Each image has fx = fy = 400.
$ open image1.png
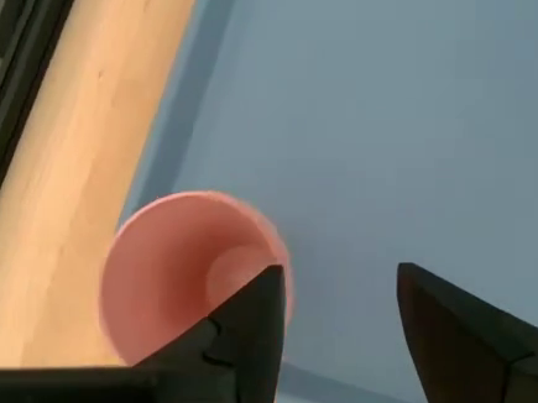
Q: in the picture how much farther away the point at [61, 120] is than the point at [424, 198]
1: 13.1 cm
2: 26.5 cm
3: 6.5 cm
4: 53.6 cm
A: 3
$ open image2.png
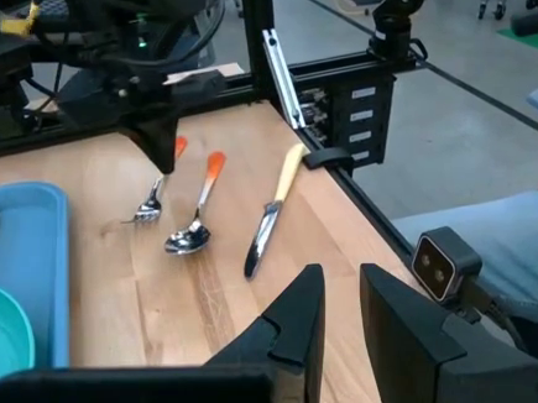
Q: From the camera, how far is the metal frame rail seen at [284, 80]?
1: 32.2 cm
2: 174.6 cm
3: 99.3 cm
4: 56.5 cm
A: 4
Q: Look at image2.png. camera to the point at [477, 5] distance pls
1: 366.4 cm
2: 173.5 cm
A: 1
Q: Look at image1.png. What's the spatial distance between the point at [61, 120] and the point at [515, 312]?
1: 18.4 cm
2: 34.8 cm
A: 2
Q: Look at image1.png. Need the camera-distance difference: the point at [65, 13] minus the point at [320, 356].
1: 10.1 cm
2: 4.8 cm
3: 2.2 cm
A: 1
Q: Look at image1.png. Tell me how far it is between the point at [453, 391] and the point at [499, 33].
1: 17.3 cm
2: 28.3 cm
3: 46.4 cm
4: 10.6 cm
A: 2
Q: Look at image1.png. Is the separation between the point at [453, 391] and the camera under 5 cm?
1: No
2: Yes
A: 1
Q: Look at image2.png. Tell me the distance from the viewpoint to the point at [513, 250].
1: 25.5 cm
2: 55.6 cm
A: 2
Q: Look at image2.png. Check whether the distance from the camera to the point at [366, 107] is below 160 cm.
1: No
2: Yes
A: 2
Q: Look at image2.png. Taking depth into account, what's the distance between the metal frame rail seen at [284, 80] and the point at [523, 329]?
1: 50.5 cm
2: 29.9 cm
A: 1
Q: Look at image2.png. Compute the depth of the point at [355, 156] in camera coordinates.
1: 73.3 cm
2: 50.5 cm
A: 1
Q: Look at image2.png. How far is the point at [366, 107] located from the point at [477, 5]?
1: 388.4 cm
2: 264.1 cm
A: 1
